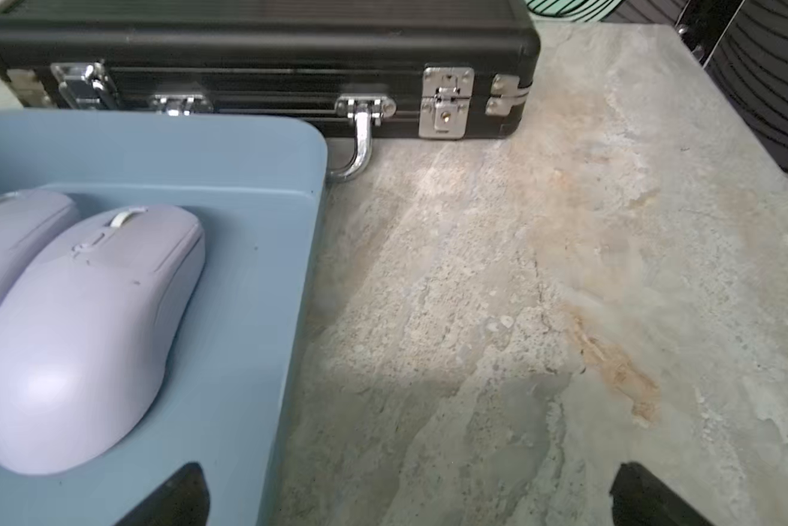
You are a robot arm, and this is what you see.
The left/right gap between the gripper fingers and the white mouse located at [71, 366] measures 0.12 m left.
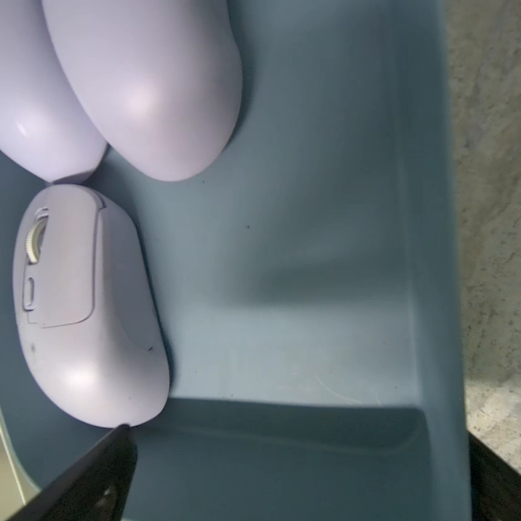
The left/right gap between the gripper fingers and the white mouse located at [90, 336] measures 0.08 m left.
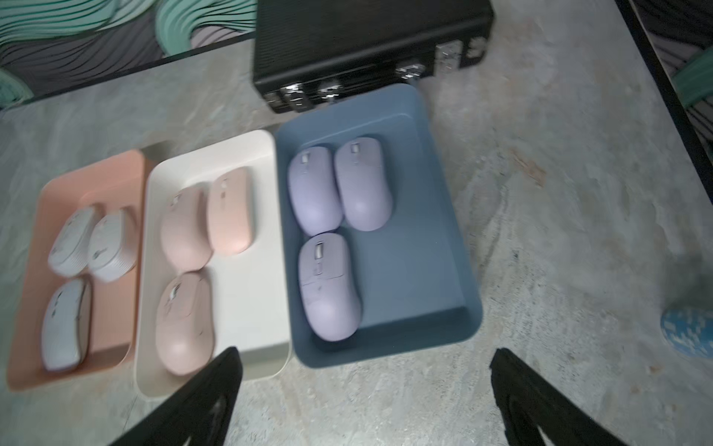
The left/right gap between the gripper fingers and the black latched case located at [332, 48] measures 0.04 m left.
